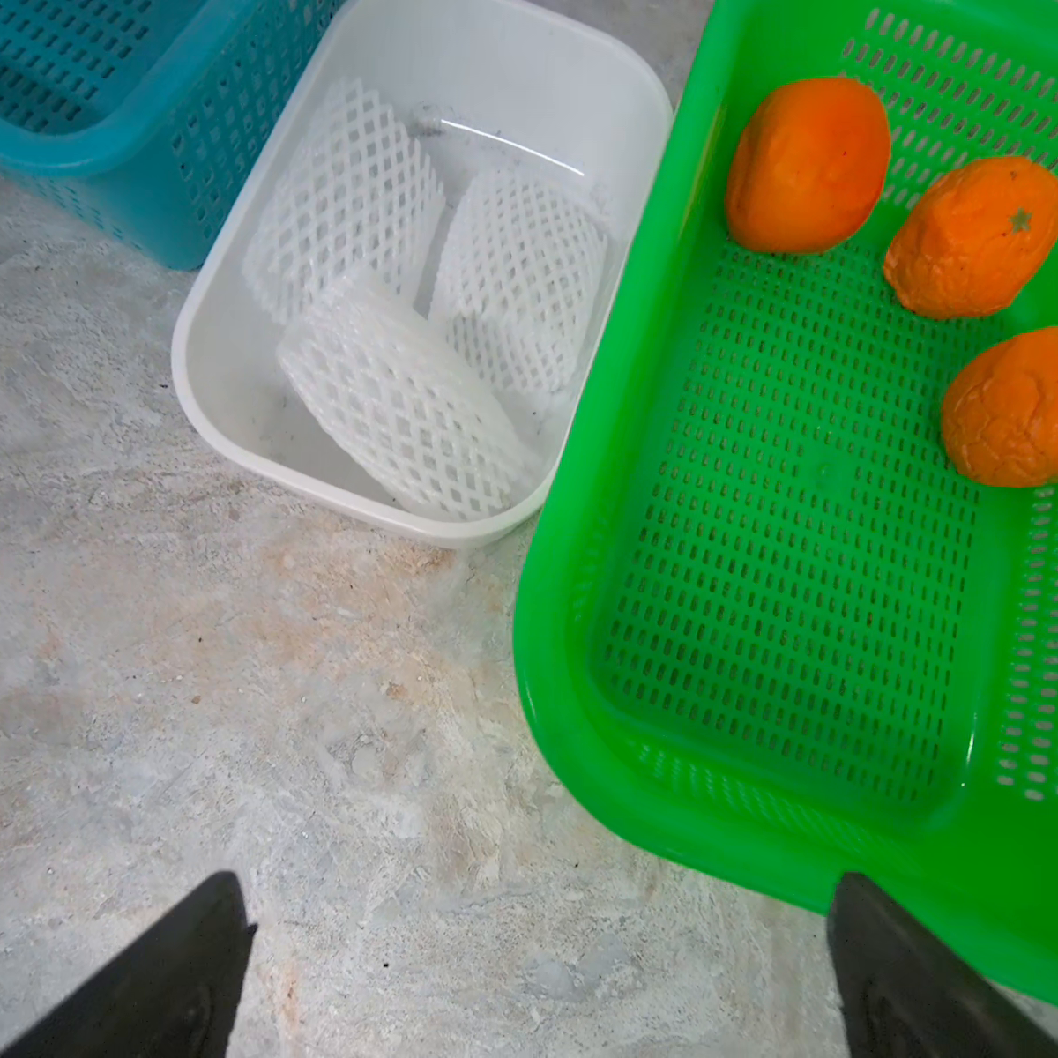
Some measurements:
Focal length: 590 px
- If a pointer landed on the bare round bright-orange fruit at (1027, 406) when it was meant for the orange at (810, 163), which direction would correct it, left or right?
= left
- If the bare round bright-orange fruit at (1027, 406) started tipping sideways toward the orange at (810, 163), which side of the bare round bright-orange fruit at (1027, 406), right or left as the camera sees it, would need a brace?
= left
- If you convert top-origin pixel y to y-up coordinates using y' = height - y, which has the larger y', the bare round bright-orange fruit at (1027, 406) or the orange at (810, 163)?
= the orange
